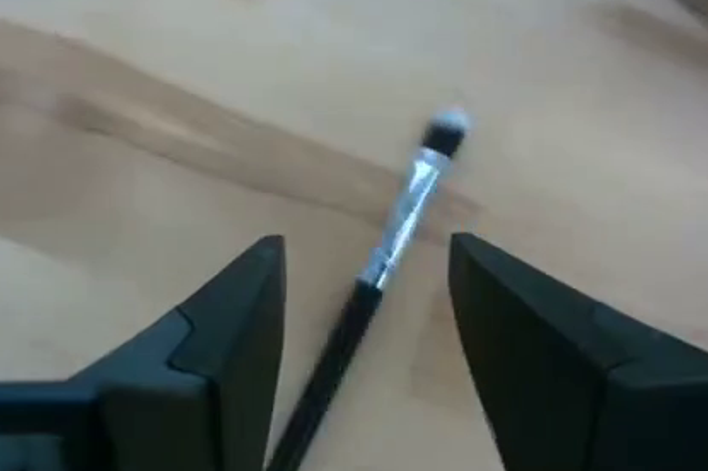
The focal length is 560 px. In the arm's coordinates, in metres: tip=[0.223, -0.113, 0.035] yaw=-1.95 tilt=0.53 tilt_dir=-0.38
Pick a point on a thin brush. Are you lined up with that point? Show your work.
Thin brush: pixel (400, 231)
Going straight down, the gripper lands at: (362, 262)
Error right in the picture ≈ 0.012 m
Error up in the picture ≈ 0.009 m
Picture right, in the arm's axes = (cos(yaw), sin(yaw)) = (cos(-1.95), sin(-1.95)) = (-0.370, -0.929)
Picture up, in the arm's axes = (-sin(yaw), cos(yaw)) = (0.929, -0.370)
Move = error right × picture right + error up × picture up = 0.012 × (-0.370, -0.929) + 0.009 × (0.929, -0.370) = (0.004, -0.014) m
New position = tip + move = (0.223, -0.113) + (0.004, -0.014) = (0.227, -0.127) m
Length of the move = √(0.004² + (-0.014)²) = 0.015 m
Lined up (within 0.02 m)? 0.015 < 0.02, so yes
